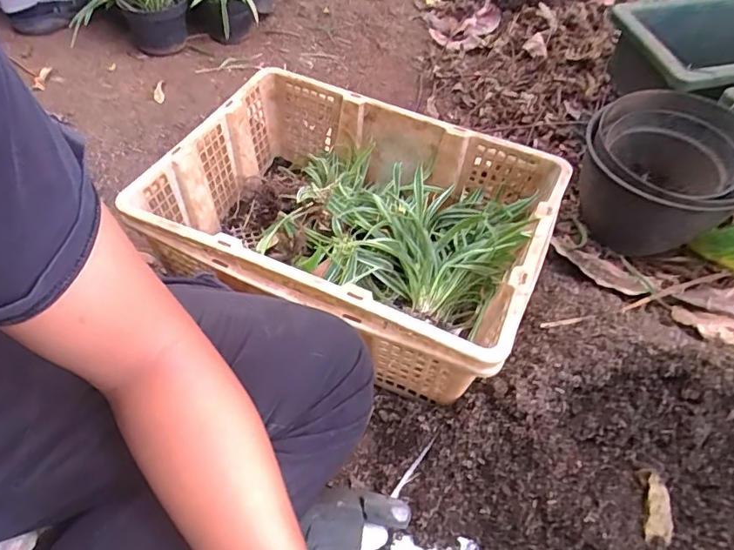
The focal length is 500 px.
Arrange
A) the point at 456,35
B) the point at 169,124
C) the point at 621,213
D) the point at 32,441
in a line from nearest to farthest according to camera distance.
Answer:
1. the point at 32,441
2. the point at 621,213
3. the point at 169,124
4. the point at 456,35

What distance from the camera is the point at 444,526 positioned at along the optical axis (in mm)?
559

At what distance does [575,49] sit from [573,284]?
1.830 feet

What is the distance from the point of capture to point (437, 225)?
73.3 cm

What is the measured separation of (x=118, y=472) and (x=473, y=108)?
0.890 m

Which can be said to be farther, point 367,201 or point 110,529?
point 367,201

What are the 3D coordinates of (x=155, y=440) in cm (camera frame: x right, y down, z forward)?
(-13.7, 10.7, 31.5)

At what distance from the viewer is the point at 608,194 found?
29.54 inches

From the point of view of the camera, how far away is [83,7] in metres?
1.012

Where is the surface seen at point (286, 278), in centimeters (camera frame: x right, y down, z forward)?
(-8.6, 0.3, 53.2)

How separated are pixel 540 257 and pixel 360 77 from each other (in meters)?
0.695

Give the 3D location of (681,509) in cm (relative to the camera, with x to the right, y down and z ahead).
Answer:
(32.1, 24.1, 54.0)

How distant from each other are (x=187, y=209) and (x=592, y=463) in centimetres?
58.7

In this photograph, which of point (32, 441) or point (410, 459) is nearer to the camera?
point (32, 441)

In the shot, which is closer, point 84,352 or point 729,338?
point 84,352

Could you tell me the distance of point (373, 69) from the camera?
107.8cm

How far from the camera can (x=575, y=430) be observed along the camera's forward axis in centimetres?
57.3

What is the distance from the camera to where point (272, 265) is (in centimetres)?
52.8

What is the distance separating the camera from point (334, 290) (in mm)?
517

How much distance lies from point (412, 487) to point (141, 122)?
2.611 feet

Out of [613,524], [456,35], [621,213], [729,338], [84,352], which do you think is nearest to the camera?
[84,352]

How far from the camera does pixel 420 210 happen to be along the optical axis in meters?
0.727

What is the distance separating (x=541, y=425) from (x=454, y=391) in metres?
0.099
